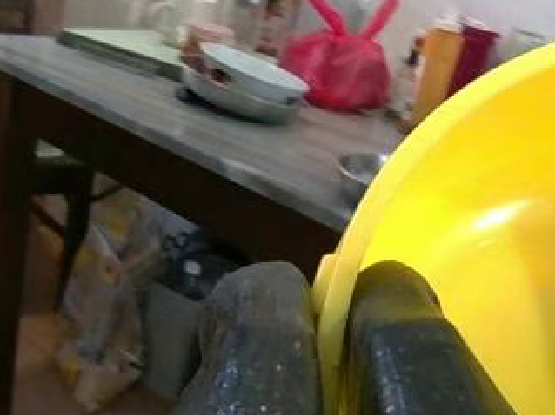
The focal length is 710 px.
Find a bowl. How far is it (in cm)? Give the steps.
Pixel: (247, 72)
Endpoints: (204, 57), (305, 93)
Size in the image = sqrt((305 - 204)^2 + (93 - 57)^2) = 107 px
Real size ≈ 13.4 cm
Depth = focal length * real size / size in the image = 710 * 13.4 / 107 = 88.9 cm
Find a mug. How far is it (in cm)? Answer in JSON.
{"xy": [185, 9], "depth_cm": 109.8}
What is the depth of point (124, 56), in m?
0.99
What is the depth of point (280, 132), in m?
0.87
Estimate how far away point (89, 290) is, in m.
1.31
